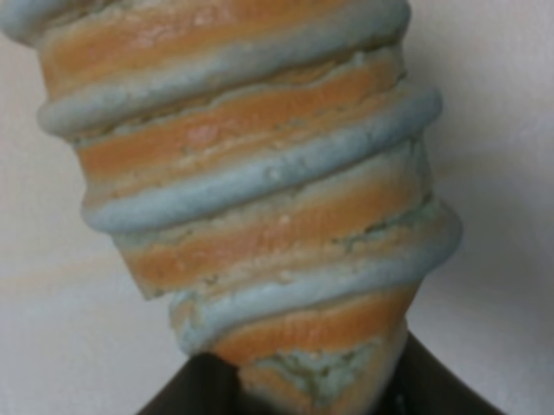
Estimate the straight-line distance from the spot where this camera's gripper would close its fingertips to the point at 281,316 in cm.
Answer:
4.2

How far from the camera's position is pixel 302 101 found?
0.08 metres

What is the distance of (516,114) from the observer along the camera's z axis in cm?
28.2

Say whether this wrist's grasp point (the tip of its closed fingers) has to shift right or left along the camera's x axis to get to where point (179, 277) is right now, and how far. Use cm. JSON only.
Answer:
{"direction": "left", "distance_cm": 2.0}

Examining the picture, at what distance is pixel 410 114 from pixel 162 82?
40 millimetres

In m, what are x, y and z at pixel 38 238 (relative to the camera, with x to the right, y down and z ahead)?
(-0.131, 0.015, 0.286)

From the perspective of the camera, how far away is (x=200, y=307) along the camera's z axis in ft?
0.28

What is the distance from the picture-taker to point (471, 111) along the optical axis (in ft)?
0.92

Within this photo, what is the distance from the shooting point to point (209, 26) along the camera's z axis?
0.08 m

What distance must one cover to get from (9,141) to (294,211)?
24.4 centimetres

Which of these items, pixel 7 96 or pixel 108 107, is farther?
pixel 7 96

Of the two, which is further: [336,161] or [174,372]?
[174,372]

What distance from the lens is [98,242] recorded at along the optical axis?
0.29m

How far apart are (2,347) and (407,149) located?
0.28 meters

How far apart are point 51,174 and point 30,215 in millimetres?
26

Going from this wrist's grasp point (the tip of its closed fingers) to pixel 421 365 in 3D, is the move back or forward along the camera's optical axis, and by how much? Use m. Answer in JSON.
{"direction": "back", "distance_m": 0.032}

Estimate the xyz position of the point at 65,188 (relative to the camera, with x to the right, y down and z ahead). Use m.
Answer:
(-0.115, -0.012, 0.282)

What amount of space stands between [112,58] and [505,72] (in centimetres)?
24.8

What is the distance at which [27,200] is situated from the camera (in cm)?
28.3

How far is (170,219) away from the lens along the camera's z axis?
8.3 cm

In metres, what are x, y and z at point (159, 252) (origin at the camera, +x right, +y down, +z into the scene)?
(-0.020, 0.007, 0.087)

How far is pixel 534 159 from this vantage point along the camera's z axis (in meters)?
0.29

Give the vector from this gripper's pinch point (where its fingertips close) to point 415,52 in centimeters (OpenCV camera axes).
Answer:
(6.6, -11.2, 14.9)
